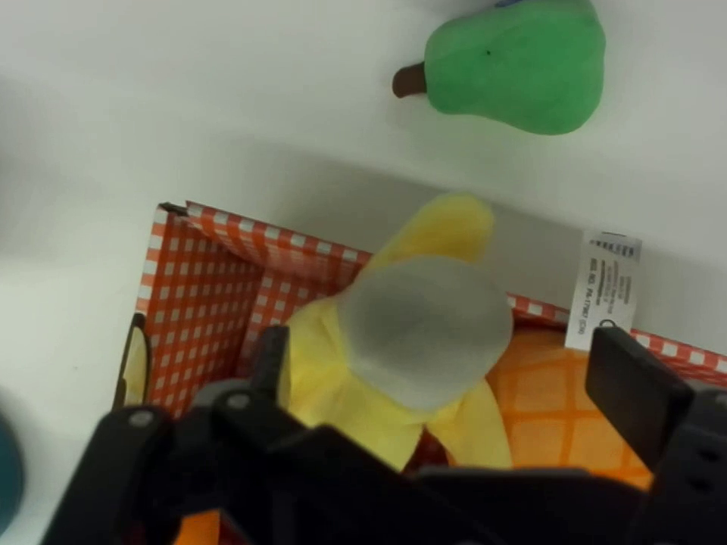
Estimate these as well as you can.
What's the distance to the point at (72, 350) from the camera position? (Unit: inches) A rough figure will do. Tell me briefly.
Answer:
Roughly 13 inches from the viewpoint.
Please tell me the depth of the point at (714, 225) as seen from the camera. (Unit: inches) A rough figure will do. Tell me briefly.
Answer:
I'd estimate 12 inches.
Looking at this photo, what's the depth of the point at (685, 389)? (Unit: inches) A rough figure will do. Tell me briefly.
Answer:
Estimated at 5 inches.
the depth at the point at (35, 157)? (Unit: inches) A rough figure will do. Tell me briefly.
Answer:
I'd say 12 inches.
